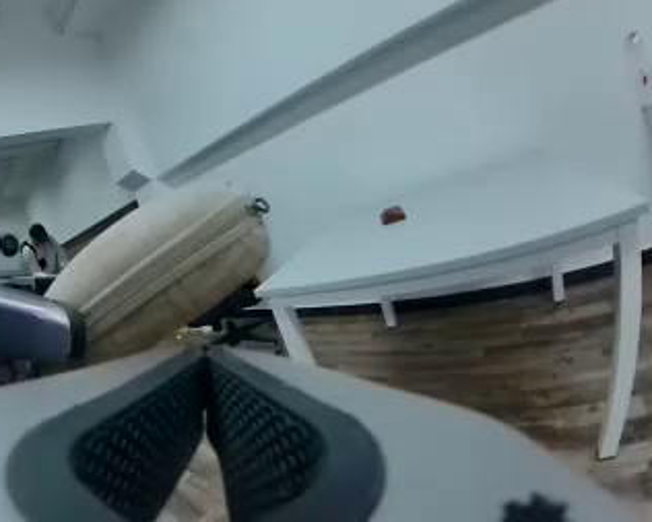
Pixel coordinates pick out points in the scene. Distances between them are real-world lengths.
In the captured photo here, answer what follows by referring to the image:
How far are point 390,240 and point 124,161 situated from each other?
7.661 ft

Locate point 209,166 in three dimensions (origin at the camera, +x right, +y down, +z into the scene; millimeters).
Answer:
(-869, -721, 2199)

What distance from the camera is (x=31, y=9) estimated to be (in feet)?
4.078

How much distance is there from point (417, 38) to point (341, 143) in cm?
68.8

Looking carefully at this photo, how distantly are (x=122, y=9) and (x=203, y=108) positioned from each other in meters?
1.376

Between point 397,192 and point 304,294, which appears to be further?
point 397,192

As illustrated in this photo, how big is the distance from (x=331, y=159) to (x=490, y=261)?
1.301m

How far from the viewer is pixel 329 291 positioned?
0.914 metres

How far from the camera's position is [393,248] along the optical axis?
0.956 metres

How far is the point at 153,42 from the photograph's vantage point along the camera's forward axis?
5.763 feet

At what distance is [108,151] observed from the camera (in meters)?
2.228

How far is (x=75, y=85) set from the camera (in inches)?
68.39

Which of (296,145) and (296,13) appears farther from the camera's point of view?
(296,145)

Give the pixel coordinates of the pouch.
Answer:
(155, 265)

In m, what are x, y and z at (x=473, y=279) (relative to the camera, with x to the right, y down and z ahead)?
(0.328, 0.048, 0.731)

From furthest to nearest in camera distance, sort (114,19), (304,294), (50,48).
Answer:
(114,19)
(50,48)
(304,294)

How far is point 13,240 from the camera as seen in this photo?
153 millimetres

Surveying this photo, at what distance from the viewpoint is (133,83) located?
2011 millimetres
